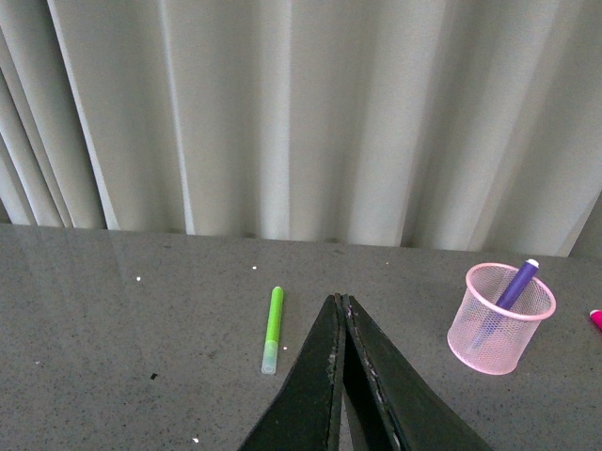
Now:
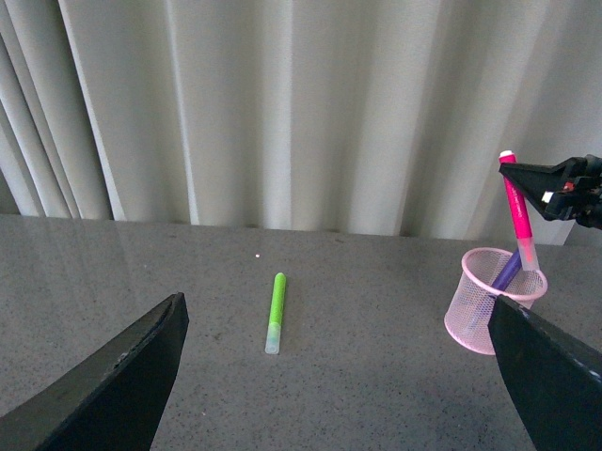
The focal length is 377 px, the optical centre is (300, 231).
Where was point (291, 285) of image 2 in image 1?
[288, 299]
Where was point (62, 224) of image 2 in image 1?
[54, 233]
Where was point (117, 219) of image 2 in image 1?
[110, 228]
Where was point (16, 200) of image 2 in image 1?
[6, 208]
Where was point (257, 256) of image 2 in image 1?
[254, 267]
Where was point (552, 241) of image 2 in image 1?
[557, 253]
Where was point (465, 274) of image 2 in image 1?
[469, 291]
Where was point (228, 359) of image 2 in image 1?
[222, 379]
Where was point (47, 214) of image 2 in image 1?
[38, 223]
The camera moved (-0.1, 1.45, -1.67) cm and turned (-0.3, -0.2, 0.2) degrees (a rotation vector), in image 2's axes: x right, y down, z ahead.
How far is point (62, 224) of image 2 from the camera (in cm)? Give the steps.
Same point in image 1: (54, 233)
Lens distortion: small
With the camera's turn undone = (54, 233) rotated by (0.3, 0.2, -0.2) degrees = (56, 232)
Disparity in y = 232 − 224 = 8 px, too small to triangulate
Estimated depth ≈ 64.9 cm
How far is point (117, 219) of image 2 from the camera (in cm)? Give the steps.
Same point in image 1: (110, 228)
Lens distortion: small
With the camera's turn undone = (110, 228) rotated by (0.3, 0.2, -0.2) degrees = (112, 227)
Disparity in y = 227 − 219 = 8 px, too small to triangulate
Estimated depth ≈ 67.1 cm
